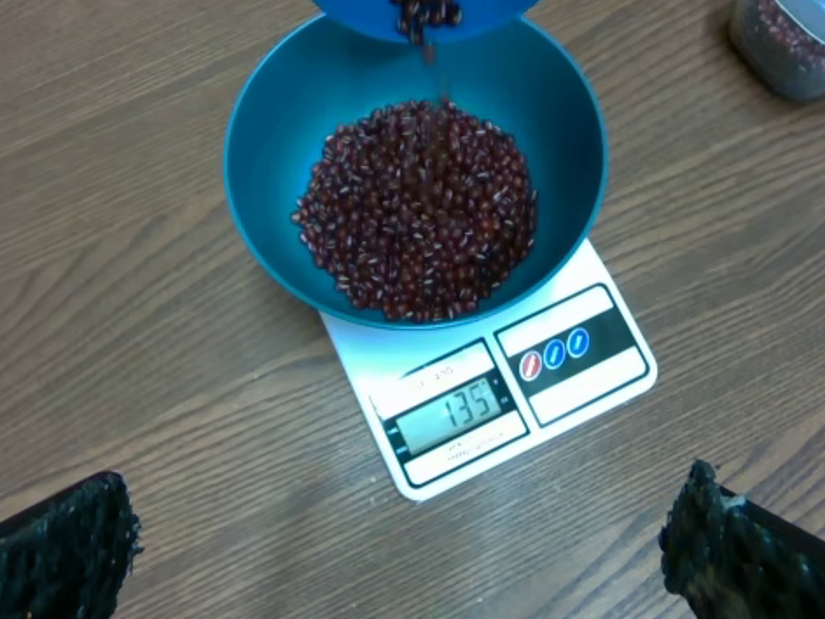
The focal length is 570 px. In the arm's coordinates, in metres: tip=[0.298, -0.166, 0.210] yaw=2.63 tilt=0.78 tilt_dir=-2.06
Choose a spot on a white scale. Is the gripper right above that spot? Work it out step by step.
White scale: at (472, 390)
Where the gripper would land: (418, 500)
Gap right in the image ≈ 0.029 m
Gap up in the image ≈ 0.055 m
Image right, in the arm's axes = (cos(yaw), sin(yaw)) = (cos(2.63), sin(2.63)) = (-0.872, 0.490)
Image up, in the arm's axes = (-sin(yaw), cos(yaw)) = (-0.490, -0.872)
Move = gap right × image right + gap up × image up = 0.029 × (-0.872, 0.490) + 0.055 × (-0.490, -0.872) = (-0.052, -0.034) m
Target = tip + move = (0.298, -0.166) + (-0.052, -0.034) = (0.246, -0.200) m
Length of the move = √((-0.052)² + (-0.034)²) = 0.062 m
Lined up (within 0.02 m)? 0.062 ≥ 0.02, so no
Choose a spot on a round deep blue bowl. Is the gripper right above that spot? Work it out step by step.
Round deep blue bowl: at (332, 74)
Where the gripper would land: (418, 500)
Gap right in the image ≈ -0.044 m
Gap up in the image ≈ 0.208 m
Image right, in the arm's axes = (cos(yaw), sin(yaw)) = (cos(2.63), sin(2.63)) = (-0.872, 0.490)
Image up, in the arm's axes = (-sin(yaw), cos(yaw)) = (-0.490, -0.872)
Move = gap right × image right + gap up × image up = -0.044 × (-0.872, 0.490) + 0.208 × (-0.490, -0.872) = (-0.064, -0.203) m
Target = tip + move = (0.298, -0.166) + (-0.064, -0.203) = (0.234, -0.369) m
Length of the move = √((-0.064)² + (-0.203)²) = 0.213 m
Lined up (within 0.02 m)? 0.213 ≥ 0.02, so no
